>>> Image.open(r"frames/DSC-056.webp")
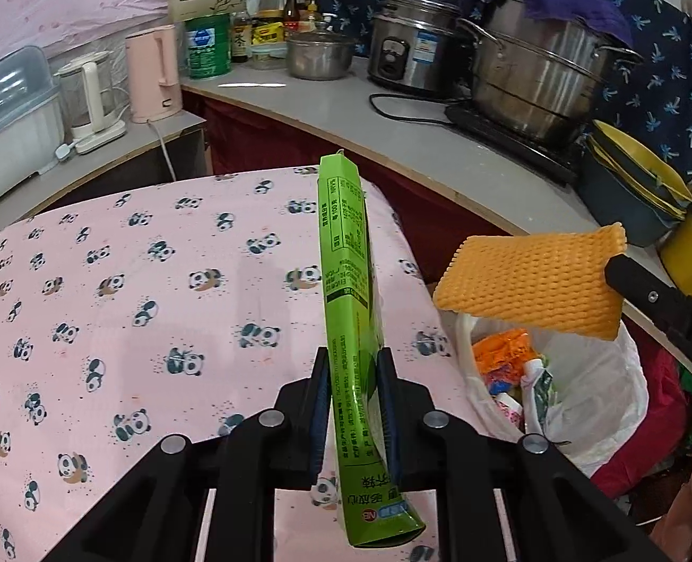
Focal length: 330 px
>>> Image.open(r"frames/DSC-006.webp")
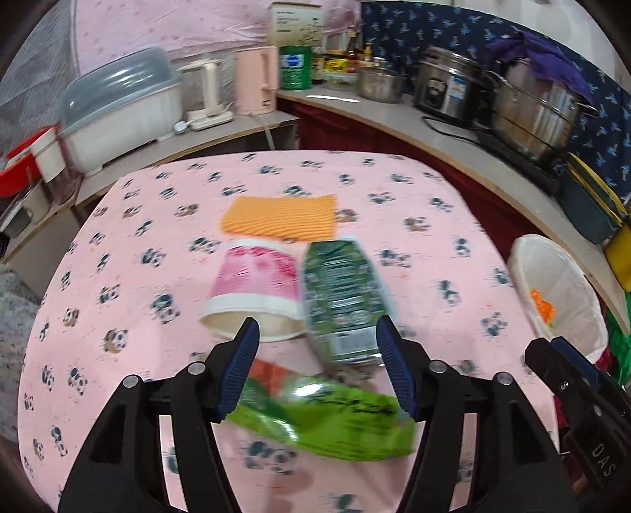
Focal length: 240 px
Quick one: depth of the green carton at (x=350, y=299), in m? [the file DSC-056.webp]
0.115 m
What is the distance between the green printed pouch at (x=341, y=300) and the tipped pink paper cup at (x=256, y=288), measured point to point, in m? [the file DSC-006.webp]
0.064 m
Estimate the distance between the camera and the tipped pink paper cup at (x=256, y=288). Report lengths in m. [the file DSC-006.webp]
0.179 m
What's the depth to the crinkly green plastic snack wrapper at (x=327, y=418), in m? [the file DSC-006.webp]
0.137 m
